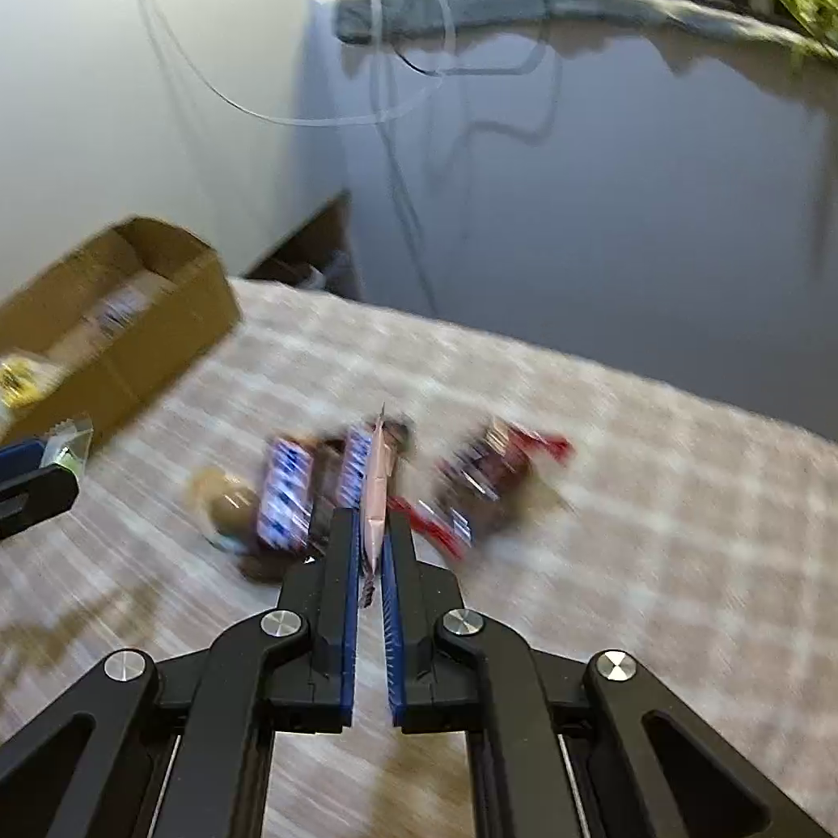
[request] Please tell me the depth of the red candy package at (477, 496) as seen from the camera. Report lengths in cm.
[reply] 20.6 cm
